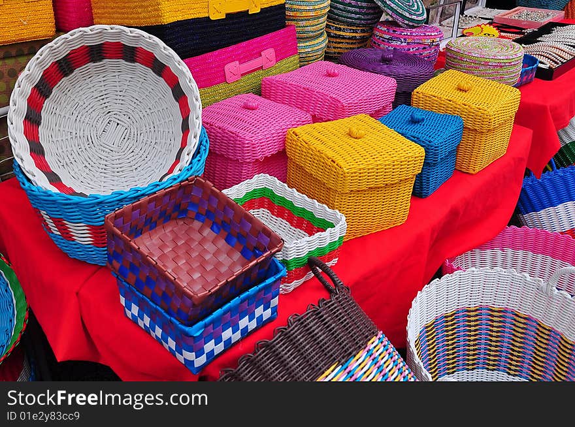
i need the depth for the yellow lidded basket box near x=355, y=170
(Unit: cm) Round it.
145
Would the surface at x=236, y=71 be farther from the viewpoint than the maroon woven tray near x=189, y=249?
Yes
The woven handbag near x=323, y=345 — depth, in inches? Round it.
50
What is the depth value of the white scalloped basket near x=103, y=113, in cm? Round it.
150
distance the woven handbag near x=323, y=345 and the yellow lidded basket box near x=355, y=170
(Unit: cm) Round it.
35
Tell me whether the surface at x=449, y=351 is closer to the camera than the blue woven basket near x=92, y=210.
No
